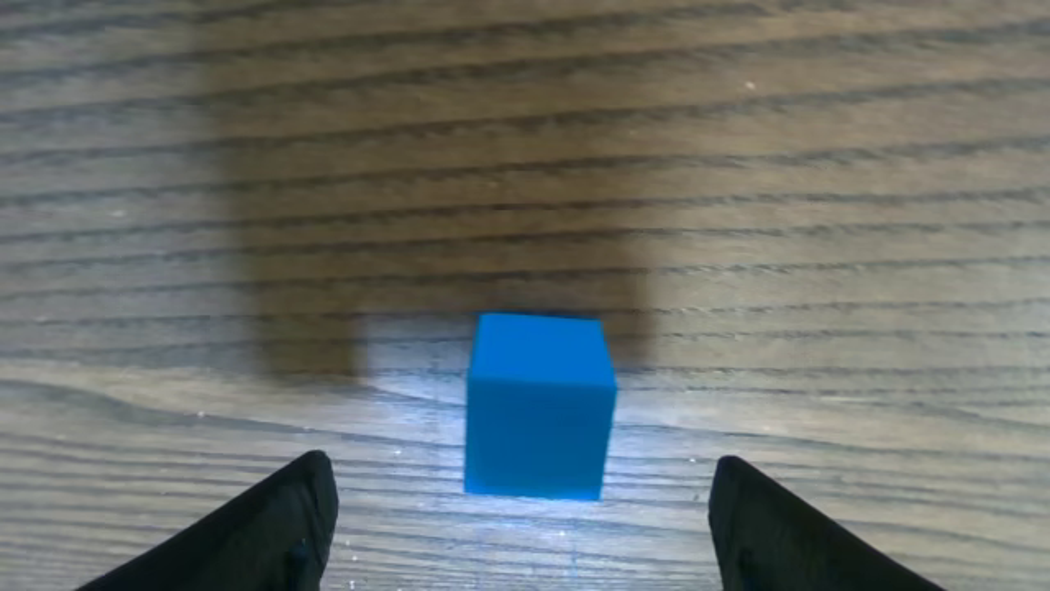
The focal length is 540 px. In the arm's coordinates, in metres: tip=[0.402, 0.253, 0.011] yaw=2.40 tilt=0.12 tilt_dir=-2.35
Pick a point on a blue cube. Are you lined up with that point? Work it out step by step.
Blue cube: at (538, 429)
Going straight down, the gripper lands at: (524, 466)
Error right in the picture ~ 0.003 m
Error up in the picture ~ 0.011 m
Picture right, in the arm's axes = (cos(yaw), sin(yaw)) = (cos(2.40), sin(2.40)) = (-0.737, 0.675)
Picture up, in the arm's axes = (-sin(yaw), cos(yaw)) = (-0.675, -0.737)
Move = error right * picture right + error up * picture up = 0.003 * (-0.737, 0.675) + 0.011 * (-0.675, -0.737) = (-0.010, -0.006) m
New position = tip + move = (0.402, 0.253) + (-0.010, -0.006) = (0.392, 0.247) m
Length of the move = sqrt((-0.010)**2 + (-0.006)**2) = 0.012 m
Lined up (within 0.02 m)? 0.012 < 0.02, so yes
